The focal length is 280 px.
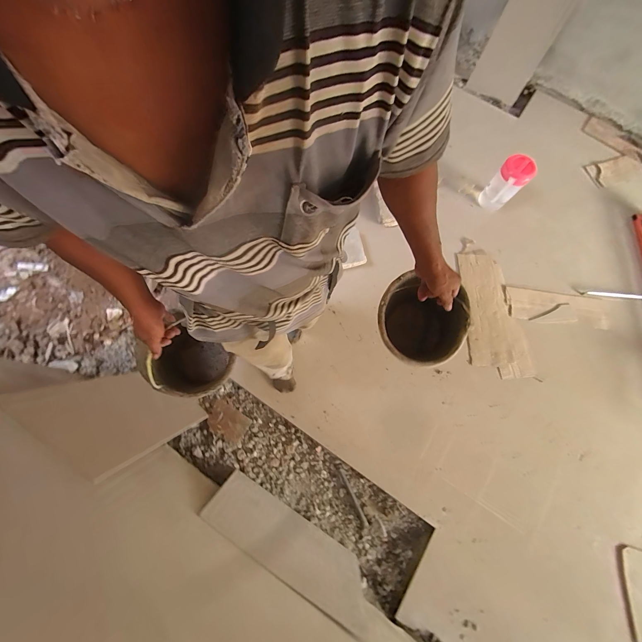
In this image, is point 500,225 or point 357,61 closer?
point 357,61

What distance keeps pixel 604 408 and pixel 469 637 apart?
112.1 cm

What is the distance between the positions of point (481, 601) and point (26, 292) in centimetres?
228.1

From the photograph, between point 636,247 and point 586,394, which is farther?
point 636,247

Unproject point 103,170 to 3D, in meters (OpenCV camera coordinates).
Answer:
(-0.127, -0.088, 0.164)

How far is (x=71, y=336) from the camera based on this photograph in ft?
4.052

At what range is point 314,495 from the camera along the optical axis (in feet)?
3.785

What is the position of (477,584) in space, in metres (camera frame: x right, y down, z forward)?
(0.609, 1.022, 1.090)

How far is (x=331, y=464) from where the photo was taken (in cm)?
119.0

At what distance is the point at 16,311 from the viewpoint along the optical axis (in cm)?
123.5

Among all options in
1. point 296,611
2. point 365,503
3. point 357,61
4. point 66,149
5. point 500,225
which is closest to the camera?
point 66,149

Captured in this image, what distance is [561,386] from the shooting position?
1.321m

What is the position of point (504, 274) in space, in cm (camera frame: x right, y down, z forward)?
(100.1, -25.4, 152.8)

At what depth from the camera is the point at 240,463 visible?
116.5 centimetres

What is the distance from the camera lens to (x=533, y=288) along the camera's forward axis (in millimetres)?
1481

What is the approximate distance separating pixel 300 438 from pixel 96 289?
1.151 m

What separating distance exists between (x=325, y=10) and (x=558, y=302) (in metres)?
1.789

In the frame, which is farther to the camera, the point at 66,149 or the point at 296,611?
the point at 296,611

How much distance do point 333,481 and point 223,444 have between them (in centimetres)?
48.4

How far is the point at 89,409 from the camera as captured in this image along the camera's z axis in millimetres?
1090

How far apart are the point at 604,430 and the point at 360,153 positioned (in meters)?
1.731

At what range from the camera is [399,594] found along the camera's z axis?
3.458 feet

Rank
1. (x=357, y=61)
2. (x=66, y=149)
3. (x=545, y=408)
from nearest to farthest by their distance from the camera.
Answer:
(x=66, y=149), (x=357, y=61), (x=545, y=408)
